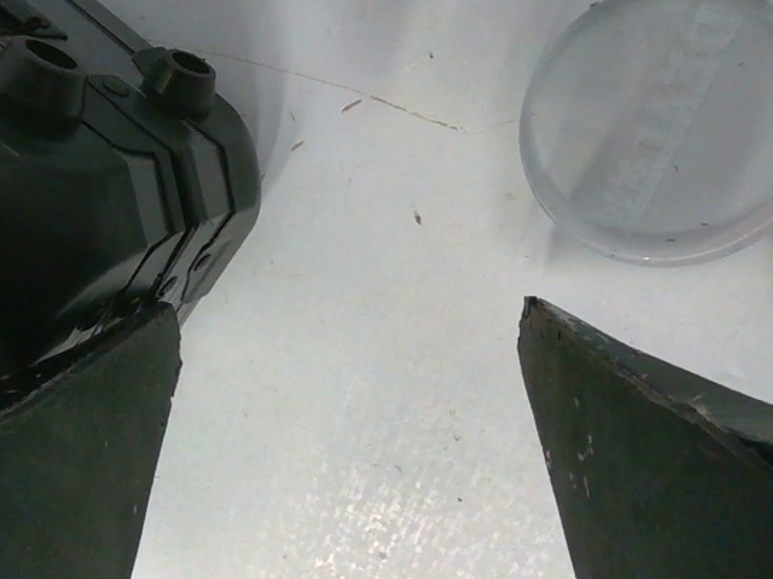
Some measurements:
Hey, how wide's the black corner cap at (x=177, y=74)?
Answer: about 17 millimeters
